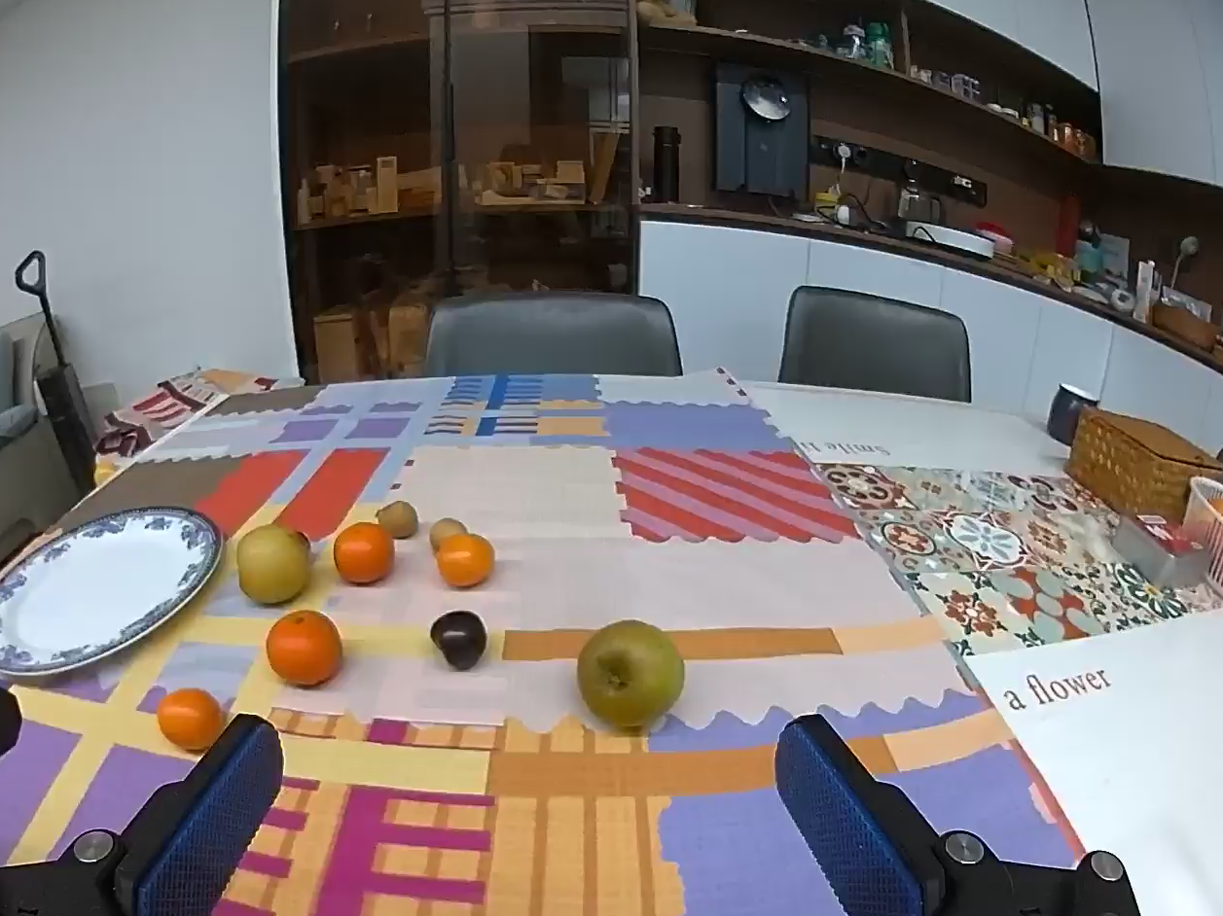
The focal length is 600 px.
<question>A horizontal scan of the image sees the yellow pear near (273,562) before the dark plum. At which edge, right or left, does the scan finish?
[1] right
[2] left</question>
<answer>[1]</answer>
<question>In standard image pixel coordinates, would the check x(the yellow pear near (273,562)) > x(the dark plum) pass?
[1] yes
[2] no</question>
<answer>[2]</answer>
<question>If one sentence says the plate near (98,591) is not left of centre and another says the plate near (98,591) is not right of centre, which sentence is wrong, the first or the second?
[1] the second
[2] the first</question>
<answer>[2]</answer>
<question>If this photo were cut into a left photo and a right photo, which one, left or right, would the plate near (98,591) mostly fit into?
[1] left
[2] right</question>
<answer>[1]</answer>
